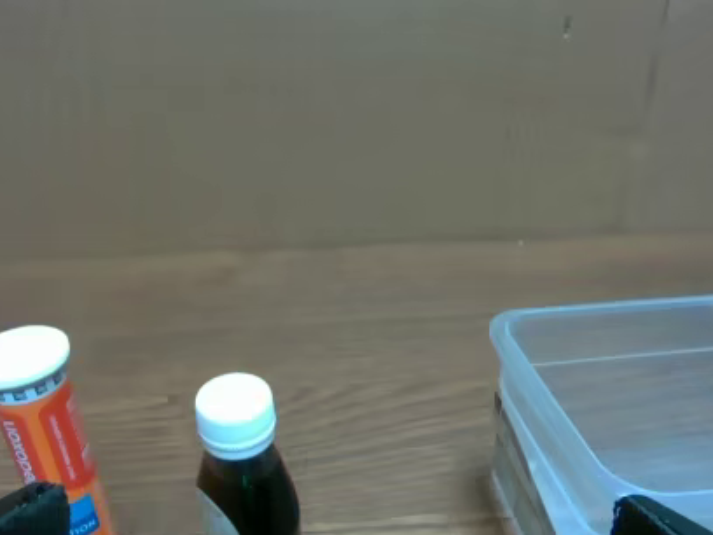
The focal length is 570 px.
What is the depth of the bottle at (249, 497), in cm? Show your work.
Real size ≈ 3.9 cm
Endpoints: (201, 505), (294, 490)
Apparent size = √((294 − 201)² + (505 − 490)²) = 94 px
Distance from the camera = focal length × real size ÷ apparent size = 570 × 3.9 ÷ 94 = 23.6 cm
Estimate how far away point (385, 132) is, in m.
0.57
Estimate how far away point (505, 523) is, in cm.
29.9
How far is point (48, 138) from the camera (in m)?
0.54
